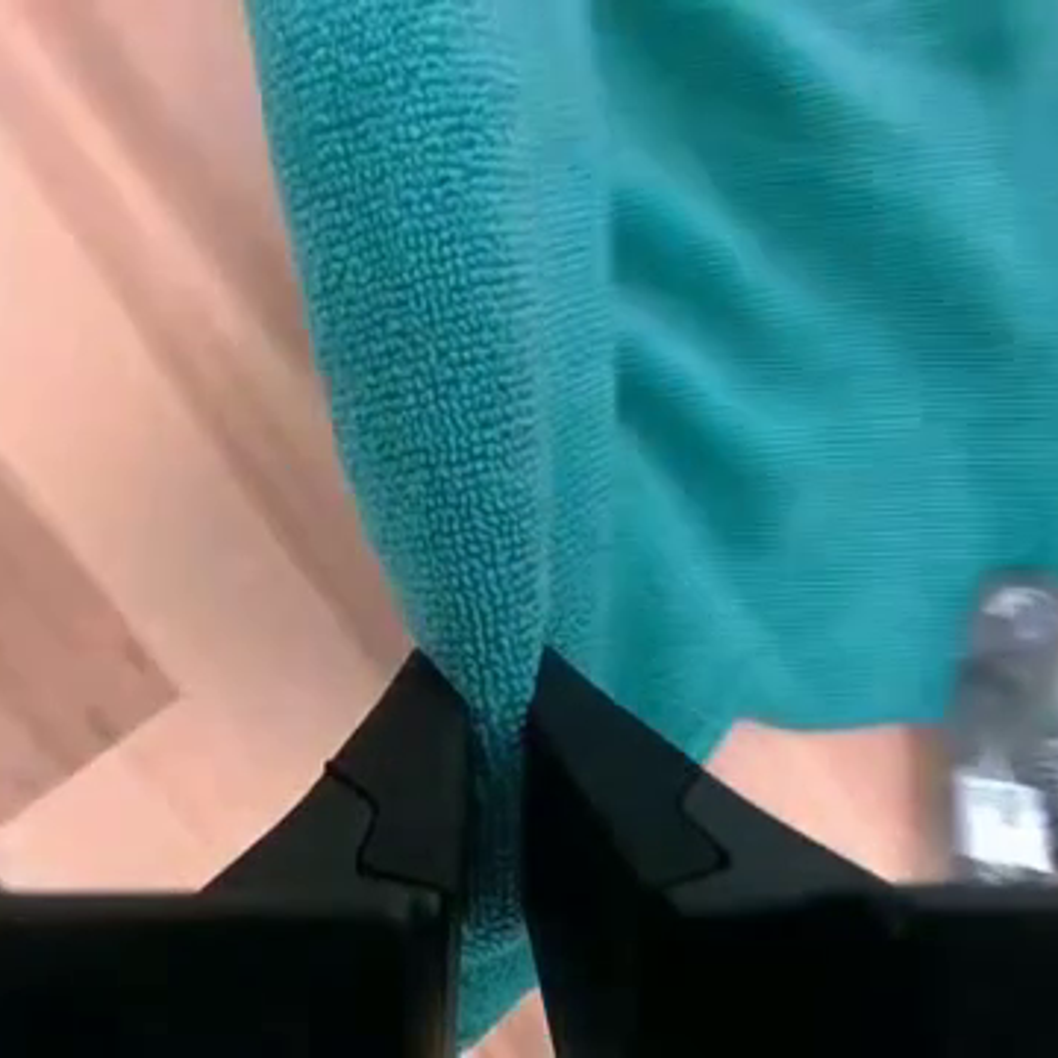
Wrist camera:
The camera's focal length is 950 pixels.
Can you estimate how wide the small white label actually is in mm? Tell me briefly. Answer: Roughly 16 millimeters.
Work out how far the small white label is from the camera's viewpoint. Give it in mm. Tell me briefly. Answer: The small white label sits about 173 millimeters away.
